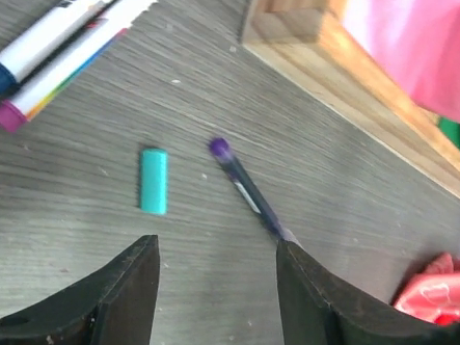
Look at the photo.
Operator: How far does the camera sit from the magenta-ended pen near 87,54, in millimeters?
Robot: Around 156 millimeters.
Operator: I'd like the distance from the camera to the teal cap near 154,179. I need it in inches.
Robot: Roughly 8 inches from the viewpoint.
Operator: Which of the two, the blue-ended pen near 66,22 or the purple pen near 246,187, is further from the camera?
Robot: I'd go with the purple pen.
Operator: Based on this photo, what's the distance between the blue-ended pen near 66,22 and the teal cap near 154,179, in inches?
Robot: It comes to 3 inches.
